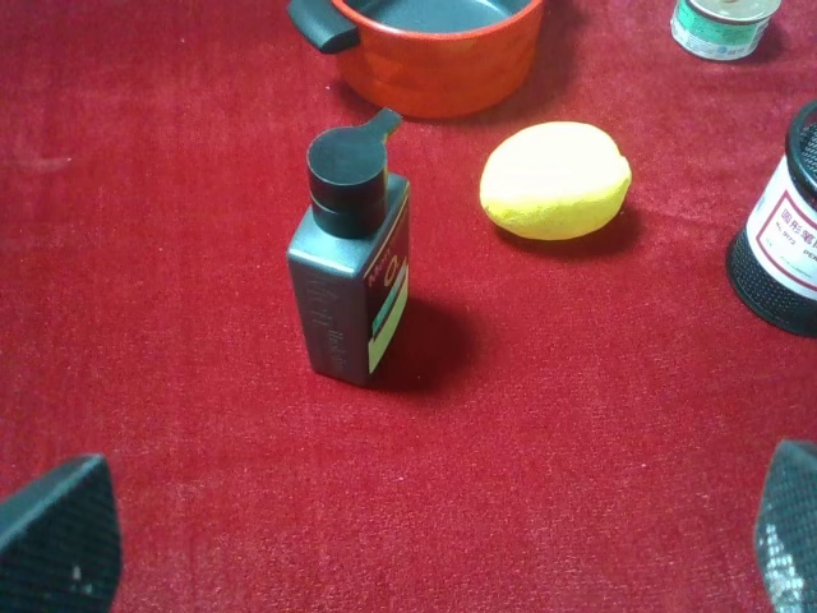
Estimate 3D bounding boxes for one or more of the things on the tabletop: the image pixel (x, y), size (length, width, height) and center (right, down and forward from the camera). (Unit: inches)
- dark gray pump bottle: [347, 257]; [2.4, 1.4, 5.3]; [-0.9, -0.7, 14.0] in
- yellow lemon: [562, 180]; [3.0, 2.1, 2.1]; [3.1, -2.5, 17.0] in

